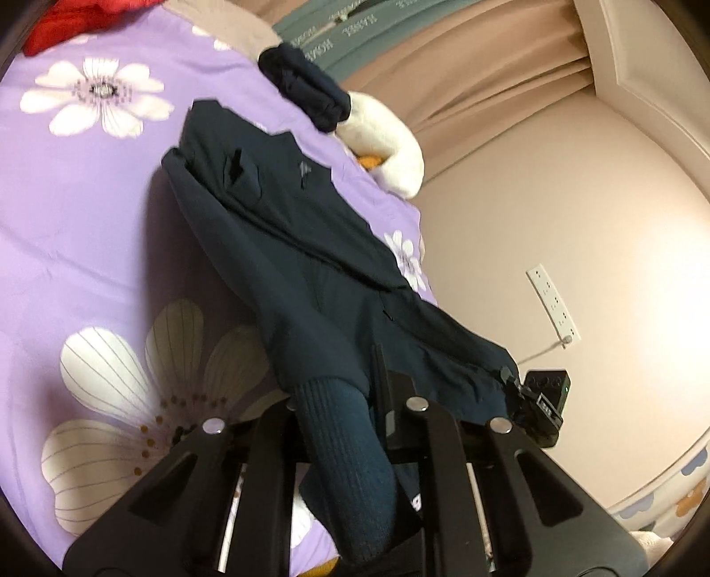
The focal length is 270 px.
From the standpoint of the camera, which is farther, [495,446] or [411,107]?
[411,107]

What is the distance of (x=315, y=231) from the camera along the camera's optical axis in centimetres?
45.7

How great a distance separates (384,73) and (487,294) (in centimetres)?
128.6

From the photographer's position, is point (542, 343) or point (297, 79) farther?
point (542, 343)

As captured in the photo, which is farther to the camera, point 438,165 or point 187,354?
point 438,165

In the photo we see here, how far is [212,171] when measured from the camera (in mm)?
306

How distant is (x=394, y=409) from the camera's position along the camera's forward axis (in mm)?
82

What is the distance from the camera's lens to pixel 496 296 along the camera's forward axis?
1.22 meters

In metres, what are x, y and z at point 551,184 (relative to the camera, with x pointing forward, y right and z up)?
(1.196, 1.125, 0.559)

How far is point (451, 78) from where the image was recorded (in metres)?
1.17

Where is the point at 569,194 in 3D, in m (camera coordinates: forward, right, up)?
(1.111, 1.186, 0.486)

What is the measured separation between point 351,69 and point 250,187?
49.25 inches

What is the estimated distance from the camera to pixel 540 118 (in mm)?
1334

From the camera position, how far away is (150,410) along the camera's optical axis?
13.8 centimetres

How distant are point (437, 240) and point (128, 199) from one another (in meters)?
1.56

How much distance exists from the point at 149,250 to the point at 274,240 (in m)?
0.19

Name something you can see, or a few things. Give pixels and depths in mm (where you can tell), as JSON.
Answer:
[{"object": "dark navy jacket", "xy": [284, 231], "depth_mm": 385}, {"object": "purple flowered bedsheet", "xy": [89, 213]}, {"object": "folded dark garment", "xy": [306, 89], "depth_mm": 589}, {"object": "white plush toy", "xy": [386, 147], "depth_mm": 870}, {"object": "white power strip", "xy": [553, 306], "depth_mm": 1015}]

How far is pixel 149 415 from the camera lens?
0.14 metres
